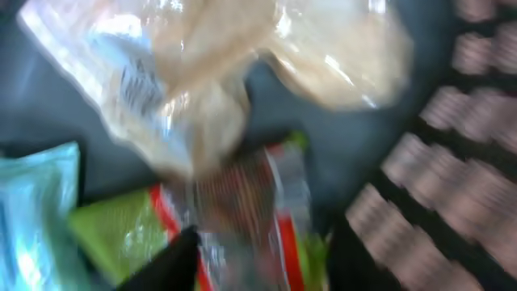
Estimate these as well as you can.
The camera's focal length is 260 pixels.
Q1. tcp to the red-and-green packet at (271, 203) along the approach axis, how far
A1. Roughly 5.1cm ahead of the tips.

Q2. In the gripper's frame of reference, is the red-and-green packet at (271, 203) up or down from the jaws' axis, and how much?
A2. Shift 2.4cm down.

